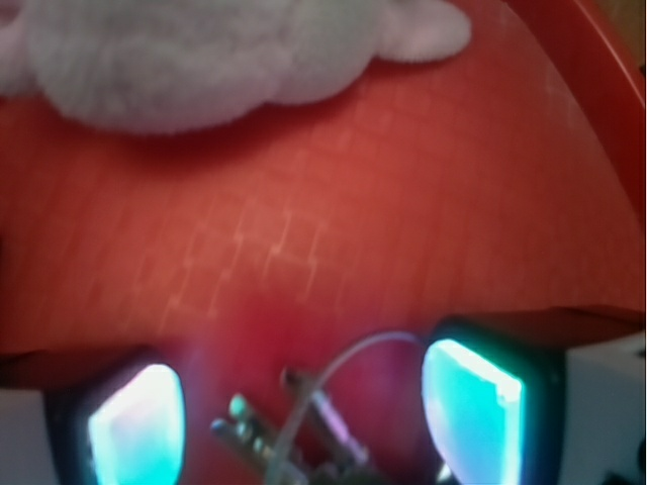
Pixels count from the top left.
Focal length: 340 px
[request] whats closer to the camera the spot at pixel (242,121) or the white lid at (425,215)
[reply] white lid not found
[request] Which of the spot at pixel (412,383) and the pink plush toy at (202,50) is at the front, depth-wise?
[reply] the pink plush toy at (202,50)
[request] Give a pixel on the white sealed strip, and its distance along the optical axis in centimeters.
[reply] not in the image
